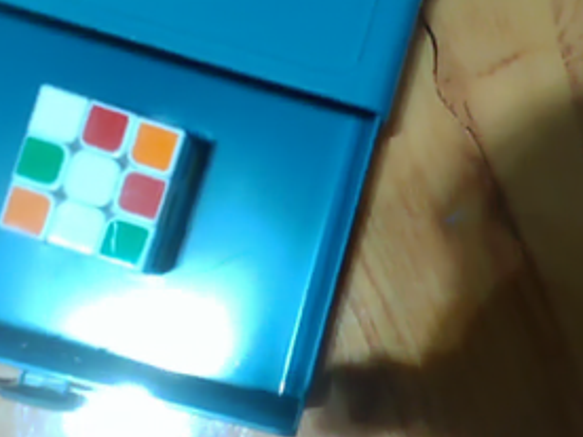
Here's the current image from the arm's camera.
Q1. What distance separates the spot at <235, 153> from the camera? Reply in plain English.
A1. Around 16.1 inches.

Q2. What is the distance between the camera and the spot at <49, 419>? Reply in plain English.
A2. 15.6 inches or so.

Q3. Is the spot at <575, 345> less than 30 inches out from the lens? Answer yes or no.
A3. Yes.

